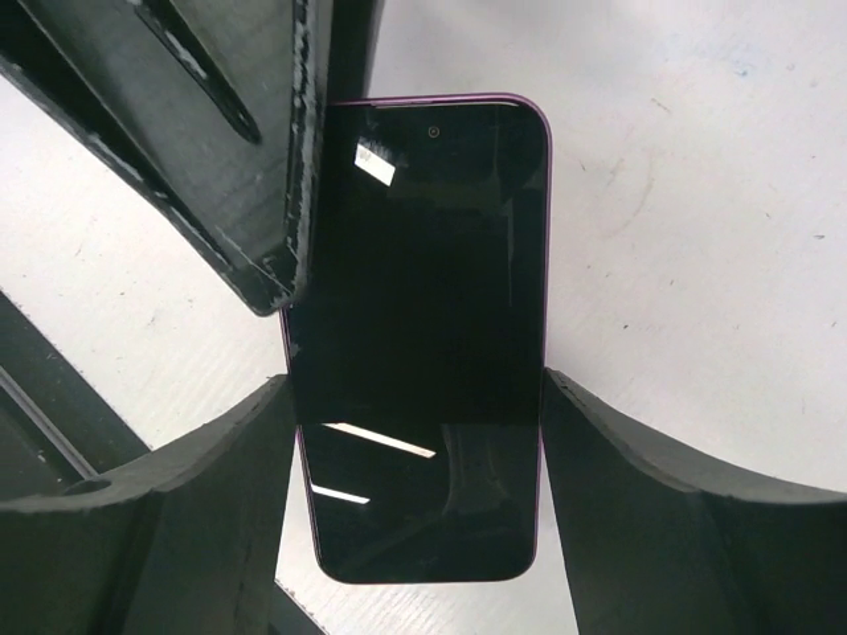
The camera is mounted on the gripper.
> Does the phone at pixel [413, 330] measure wider than 1 inch across?
Yes.
> Checking: how far is the phone at pixel [413, 330] from my camera right now, in inches?
About 5.6 inches.
